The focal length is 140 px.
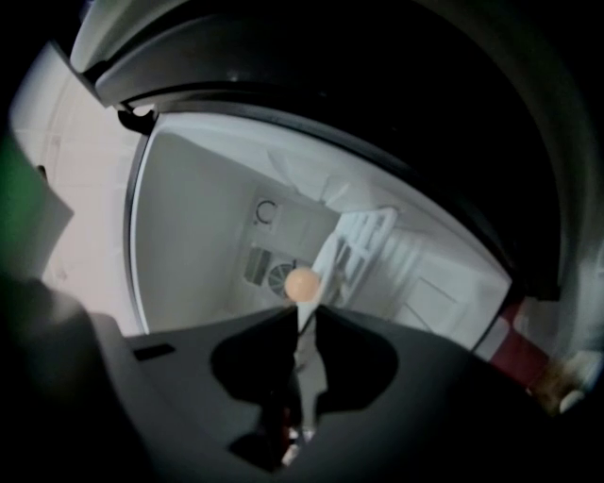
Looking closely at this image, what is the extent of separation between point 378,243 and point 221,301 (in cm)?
36.0

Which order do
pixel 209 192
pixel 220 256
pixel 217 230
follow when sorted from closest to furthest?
pixel 209 192 < pixel 217 230 < pixel 220 256

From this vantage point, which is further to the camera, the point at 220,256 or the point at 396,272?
the point at 396,272

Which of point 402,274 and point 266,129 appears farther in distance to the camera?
point 402,274

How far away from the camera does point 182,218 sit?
132 mm

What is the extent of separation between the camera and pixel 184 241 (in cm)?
14.6

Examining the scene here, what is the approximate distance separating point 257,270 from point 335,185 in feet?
0.857

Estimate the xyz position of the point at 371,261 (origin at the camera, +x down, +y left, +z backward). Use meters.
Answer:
(0.016, -0.044, -0.089)

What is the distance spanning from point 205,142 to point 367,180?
0.410 feet

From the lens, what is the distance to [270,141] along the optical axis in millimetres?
66

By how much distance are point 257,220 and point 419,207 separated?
0.268 metres

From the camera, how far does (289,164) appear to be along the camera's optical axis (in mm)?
90

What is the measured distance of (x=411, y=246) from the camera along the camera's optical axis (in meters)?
0.269

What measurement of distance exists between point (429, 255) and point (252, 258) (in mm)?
366

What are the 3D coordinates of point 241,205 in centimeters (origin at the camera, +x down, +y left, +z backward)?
(-6.0, 11.6, -24.2)

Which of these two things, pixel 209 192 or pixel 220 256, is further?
pixel 220 256

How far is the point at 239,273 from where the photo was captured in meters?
0.303

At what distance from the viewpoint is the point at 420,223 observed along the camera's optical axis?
0.274ft

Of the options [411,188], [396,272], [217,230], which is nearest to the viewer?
[411,188]

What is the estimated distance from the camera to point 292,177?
0.396 feet

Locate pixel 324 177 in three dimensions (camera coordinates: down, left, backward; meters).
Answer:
(-0.041, -0.013, -0.092)

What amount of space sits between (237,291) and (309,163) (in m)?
0.334

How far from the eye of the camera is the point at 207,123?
61mm
